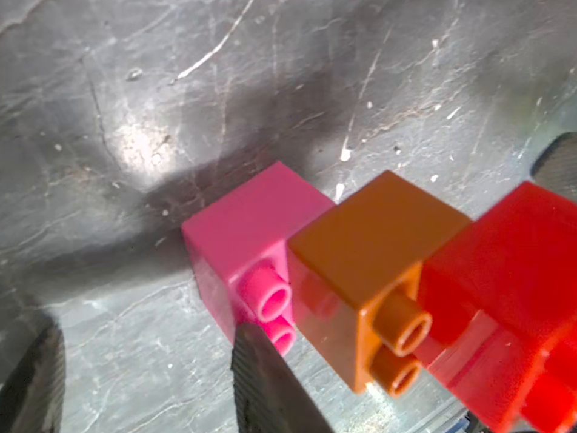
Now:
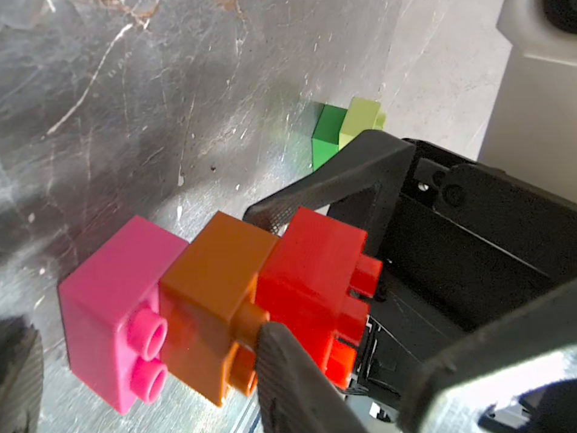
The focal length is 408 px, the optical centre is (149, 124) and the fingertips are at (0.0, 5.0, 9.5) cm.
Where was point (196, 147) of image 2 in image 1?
[372, 119]
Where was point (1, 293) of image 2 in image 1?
[123, 223]
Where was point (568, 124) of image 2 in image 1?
out of view
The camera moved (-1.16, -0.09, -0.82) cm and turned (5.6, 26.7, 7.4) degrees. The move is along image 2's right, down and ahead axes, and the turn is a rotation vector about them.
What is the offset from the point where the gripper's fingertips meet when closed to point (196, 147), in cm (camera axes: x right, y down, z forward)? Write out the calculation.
In image 1: (372, 119)
Lens distortion: small
Corrected for the turn = (372, 119) rotated by (-5.6, -26.7, -7.4) degrees = (164, 144)
Shift in x = 164 - 196 = -32 px
Pixels from centre = 164 - 149 = 15 px
Depth = (focal length * move right - pixels from centre * move ahead) / shift = (408 * (-1.16) - 15 * (-0.82)) / (-32) = (-473.28 - (-12.3)) / (-32) = -460.98 / (-32) = 14.4 cm
Right of the camera = (x - centre x) * depth / focal length = (196 - 149) * 14.4 / 408 = 1.7 cm
Down from the camera = (y - centre y) * depth / focal length = (147 - 124) * 14.4 / 408 = 0.8 cm
From the fingertips = (right, down, depth) - fingertips = (1.7, 0.8, 14.4) - (0.0, 5.0, 9.5) = (1.7, -4.2, 4.9) cm
Between the fingers? no
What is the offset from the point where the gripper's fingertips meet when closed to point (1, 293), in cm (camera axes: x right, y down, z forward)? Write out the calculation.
In image 1: (123, 223)
Lens distortion: small
Corrected for the turn = (123, 223) rotated by (-5.6, -26.7, -7.4) degrees = (-74, 302)
Shift in x = -74 - 1 = -75 px
Pixels from centre = -74 - 149 = -223 px
Depth = (focal length * move right - pixels from centre * move ahead) / shift = (408 * (-1.16) - (-223) * (-0.82)) / (-75) = (-473.28 - 182.86) / (-75) = -656.14 / (-75) = 8.7 cm
Right of the camera ~ -3.2 cm
Down from the camera ~ 3.4 cm
From the fingertips = (right, down, depth) - fingertips = (-3.2, 3.4, 8.7) - (0.0, 5.0, 9.5) = (-3.2, -1.6, -0.8) cm
Between the fingers? no
